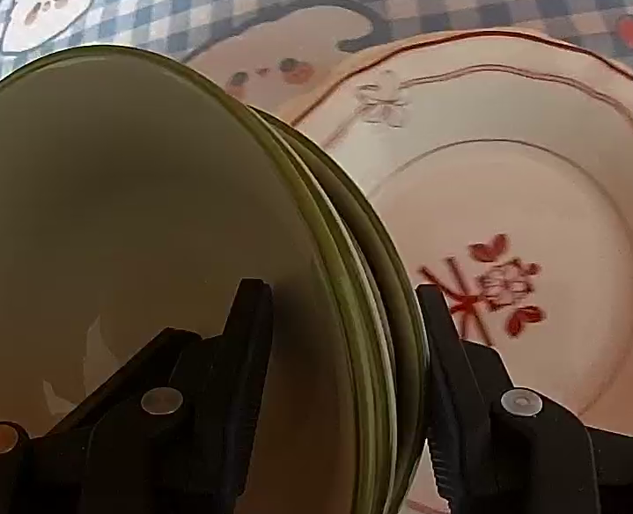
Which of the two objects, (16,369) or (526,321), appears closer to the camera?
(16,369)

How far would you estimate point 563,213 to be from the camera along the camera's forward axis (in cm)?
18.3

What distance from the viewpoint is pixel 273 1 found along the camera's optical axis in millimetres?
276

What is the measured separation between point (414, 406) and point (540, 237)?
0.114 m

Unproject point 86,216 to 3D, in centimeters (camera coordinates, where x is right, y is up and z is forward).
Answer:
(-6.1, 0.9, 13.6)

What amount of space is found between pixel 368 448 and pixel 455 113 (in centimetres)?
14.1

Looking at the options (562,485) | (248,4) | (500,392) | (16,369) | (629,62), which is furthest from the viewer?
(248,4)

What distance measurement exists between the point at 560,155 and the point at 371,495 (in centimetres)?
14.8

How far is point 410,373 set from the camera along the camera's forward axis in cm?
9.8

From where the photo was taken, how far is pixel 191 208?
130 millimetres

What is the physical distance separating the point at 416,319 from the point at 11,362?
11.4 cm

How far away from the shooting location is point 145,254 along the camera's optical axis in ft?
0.458

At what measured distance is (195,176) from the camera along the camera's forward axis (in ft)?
0.403

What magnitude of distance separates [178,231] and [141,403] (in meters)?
0.061

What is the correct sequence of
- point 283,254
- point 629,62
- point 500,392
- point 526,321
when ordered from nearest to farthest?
point 500,392 < point 283,254 < point 526,321 < point 629,62

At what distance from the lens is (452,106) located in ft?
0.618

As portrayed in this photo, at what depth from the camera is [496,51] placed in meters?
0.174

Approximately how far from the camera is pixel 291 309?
0.370ft

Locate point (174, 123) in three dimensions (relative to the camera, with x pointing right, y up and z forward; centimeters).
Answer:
(-3.0, 2.8, 11.0)

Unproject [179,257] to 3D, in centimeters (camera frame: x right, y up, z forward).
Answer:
(-3.5, -0.1, 13.7)

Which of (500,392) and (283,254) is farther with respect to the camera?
(283,254)

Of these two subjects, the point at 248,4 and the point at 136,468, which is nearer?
the point at 136,468

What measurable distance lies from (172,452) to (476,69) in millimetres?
160
